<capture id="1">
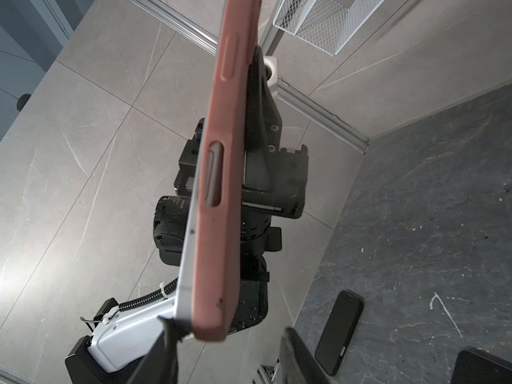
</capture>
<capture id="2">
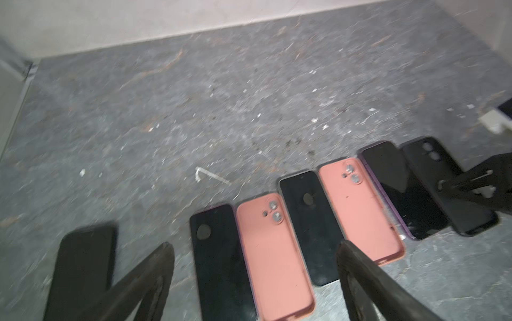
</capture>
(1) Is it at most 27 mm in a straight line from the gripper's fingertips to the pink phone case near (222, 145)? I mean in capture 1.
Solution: No.
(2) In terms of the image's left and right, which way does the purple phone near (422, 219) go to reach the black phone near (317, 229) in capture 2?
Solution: left
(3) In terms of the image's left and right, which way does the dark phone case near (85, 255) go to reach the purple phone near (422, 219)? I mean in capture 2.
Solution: right
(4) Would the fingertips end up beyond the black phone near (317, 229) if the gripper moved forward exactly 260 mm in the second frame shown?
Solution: Yes.
